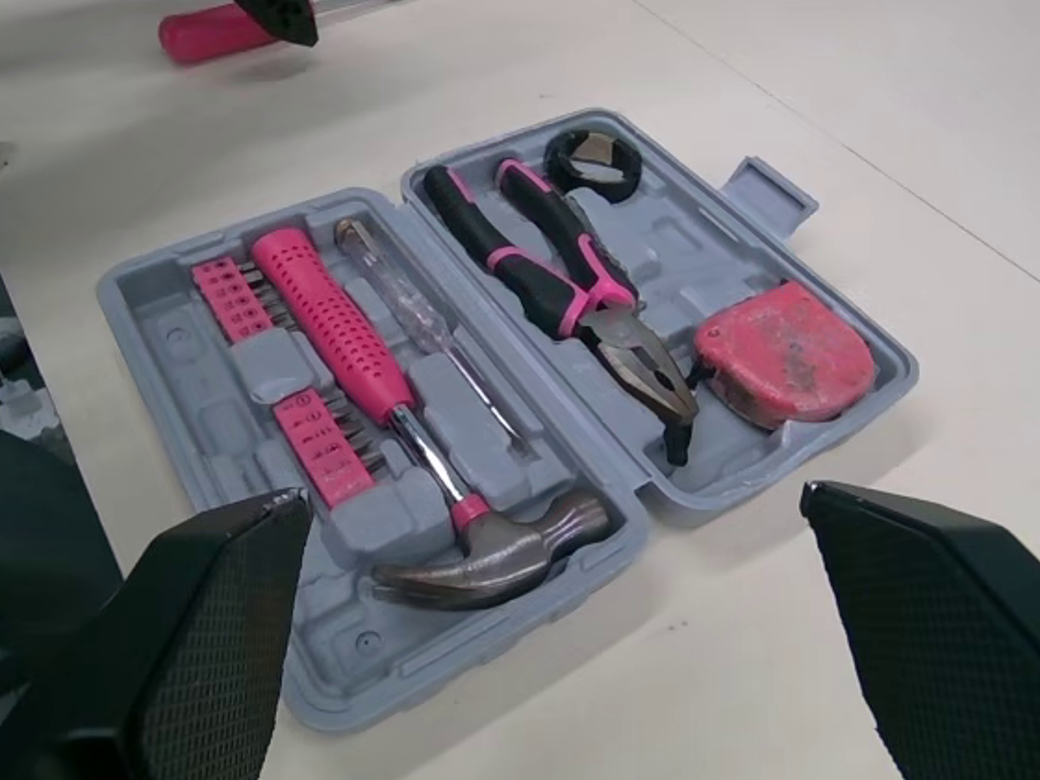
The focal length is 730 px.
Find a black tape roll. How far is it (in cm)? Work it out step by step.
Location: (592, 149)
Edges: (545, 154), (641, 174)
Apparent size = √((641 − 545)² + (174 − 154)²) = 98 px
Physical size ≈ 4.6 cm
Distance from the camera = focal length × physical size ÷ apparent size = 730 × 4.6 ÷ 98 = 34.3 cm
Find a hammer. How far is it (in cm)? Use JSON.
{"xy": [510, 556], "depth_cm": 22.6}
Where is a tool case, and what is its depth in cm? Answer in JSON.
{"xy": [699, 247], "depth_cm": 31.2}
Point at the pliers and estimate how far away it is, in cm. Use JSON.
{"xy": [588, 306], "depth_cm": 28.6}
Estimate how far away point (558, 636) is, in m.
0.22
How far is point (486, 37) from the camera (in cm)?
43.4
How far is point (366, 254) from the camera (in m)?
0.30
